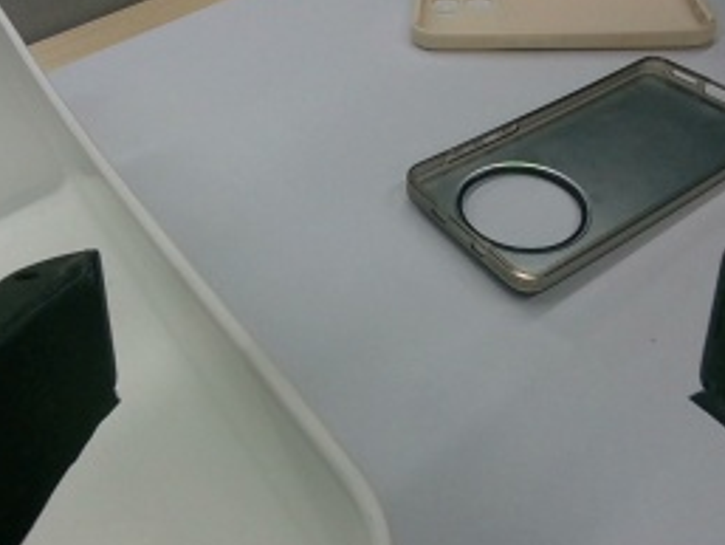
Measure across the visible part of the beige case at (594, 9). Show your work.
Actual size ≈ 17.1 cm
Endpoints: (416, 9), (709, 9)
Size in pixels = 709 − 416 = 293 px
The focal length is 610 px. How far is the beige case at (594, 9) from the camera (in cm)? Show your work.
Depth = focal length × actual size ÷ size in pixels = 610 × 17.1 ÷ 293 = 35.6 cm
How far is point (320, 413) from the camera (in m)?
0.204
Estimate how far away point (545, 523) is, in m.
0.174
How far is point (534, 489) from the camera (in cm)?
18.1
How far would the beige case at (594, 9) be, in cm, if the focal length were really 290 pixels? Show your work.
Depth = focal length × actual size ÷ size in pixels = 290 × 17.1 ÷ 293 = 16.9 cm
